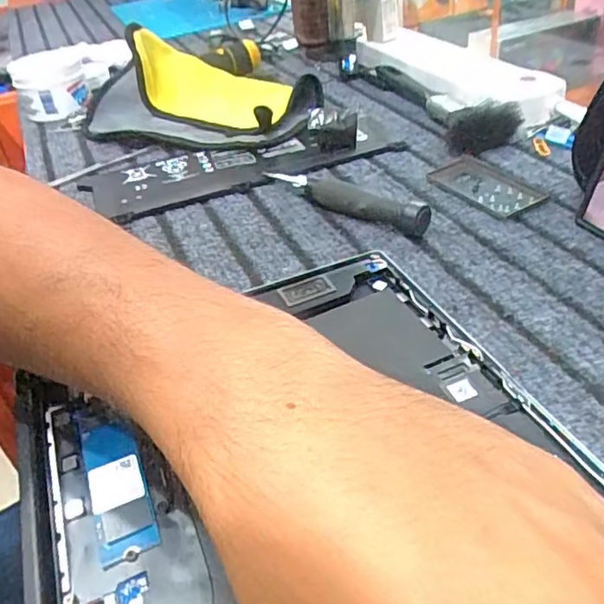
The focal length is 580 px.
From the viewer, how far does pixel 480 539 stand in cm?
10.4

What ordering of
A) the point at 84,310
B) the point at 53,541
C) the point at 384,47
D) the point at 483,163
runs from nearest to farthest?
the point at 84,310 → the point at 53,541 → the point at 483,163 → the point at 384,47

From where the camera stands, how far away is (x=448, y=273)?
1.135ft

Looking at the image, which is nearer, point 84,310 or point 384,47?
point 84,310

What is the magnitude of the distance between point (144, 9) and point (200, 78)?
570 mm

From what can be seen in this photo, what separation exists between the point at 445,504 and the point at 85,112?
0.61 meters

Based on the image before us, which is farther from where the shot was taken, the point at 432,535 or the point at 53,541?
the point at 53,541

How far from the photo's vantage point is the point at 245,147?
0.50 m

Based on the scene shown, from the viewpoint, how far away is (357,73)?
2.091ft

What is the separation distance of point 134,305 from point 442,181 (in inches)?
12.62

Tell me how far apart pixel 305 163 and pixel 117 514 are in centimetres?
33.2

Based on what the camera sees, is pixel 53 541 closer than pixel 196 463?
No

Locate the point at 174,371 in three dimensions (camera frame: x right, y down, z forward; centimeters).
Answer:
(-3.2, 1.7, 14.2)

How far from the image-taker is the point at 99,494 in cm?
23.2

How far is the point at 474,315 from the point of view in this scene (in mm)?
313

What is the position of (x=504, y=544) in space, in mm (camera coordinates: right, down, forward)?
(36, 43, 103)

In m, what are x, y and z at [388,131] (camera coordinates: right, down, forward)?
(0.077, -0.154, 0.518)

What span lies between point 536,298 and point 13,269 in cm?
25.8

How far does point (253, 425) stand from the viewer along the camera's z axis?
0.419 feet

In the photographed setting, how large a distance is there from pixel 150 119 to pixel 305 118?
18.1 cm

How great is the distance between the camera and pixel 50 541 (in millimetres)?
219

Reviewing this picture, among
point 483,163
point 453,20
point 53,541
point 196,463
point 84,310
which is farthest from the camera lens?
point 453,20

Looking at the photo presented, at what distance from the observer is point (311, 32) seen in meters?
0.73
